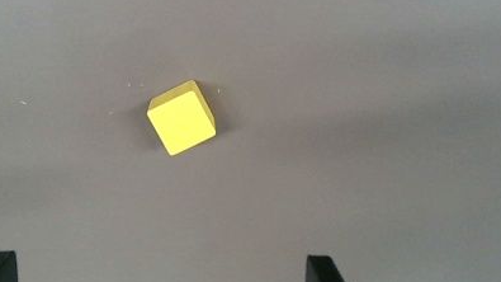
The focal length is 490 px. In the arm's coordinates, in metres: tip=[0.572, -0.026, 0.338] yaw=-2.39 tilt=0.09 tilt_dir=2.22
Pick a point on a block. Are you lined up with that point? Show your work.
Block: pixel (182, 117)
Spot straight below the gripper: (186, 86)
Gap right in the picture ~ -0.005 m
Gap up in the picture ~ -0.026 m
Picture right, in the arm's axes = (cos(yaw), sin(yaw)) = (cos(-2.39), sin(-2.39)) = (-0.731, -0.683)
Picture up, in the arm's axes = (-sin(yaw), cos(yaw)) = (0.683, -0.731)
Move = gap right * picture right + gap up * picture up = -0.005 * (-0.731, -0.683) + (-0.026) * (0.683, -0.731) = (-0.014, 0.022) m
Target = tip + move = (0.572, -0.026) + (-0.014, 0.022) = (0.558, -0.004) m
Length of the move = sqrt((-0.014)**2 + 0.022**2) = 0.026 m
Lined up (within 0.02 m)? 0.026 >= 0.02, so no
